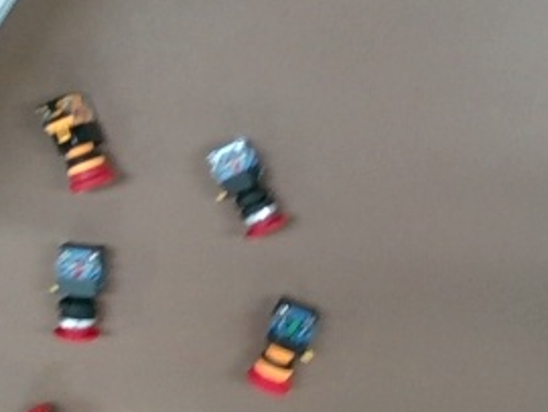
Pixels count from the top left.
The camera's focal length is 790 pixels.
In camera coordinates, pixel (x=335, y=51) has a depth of 63.4 cm.
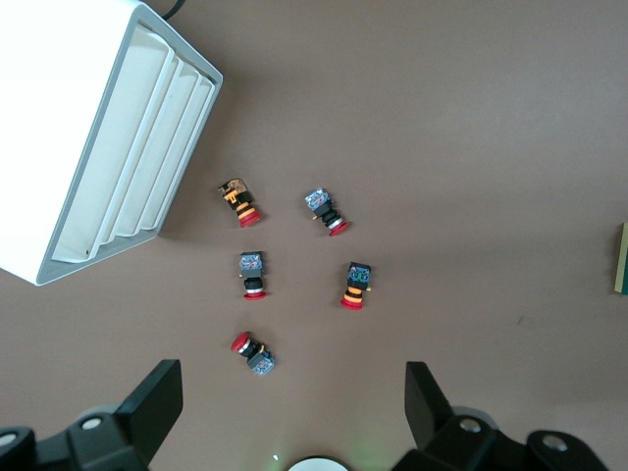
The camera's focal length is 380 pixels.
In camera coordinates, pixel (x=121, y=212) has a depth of 47.2 cm.
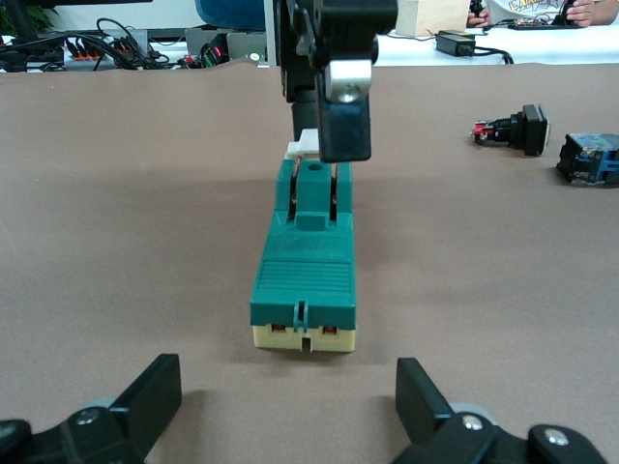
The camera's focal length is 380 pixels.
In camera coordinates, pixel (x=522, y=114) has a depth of 34.7 cm.
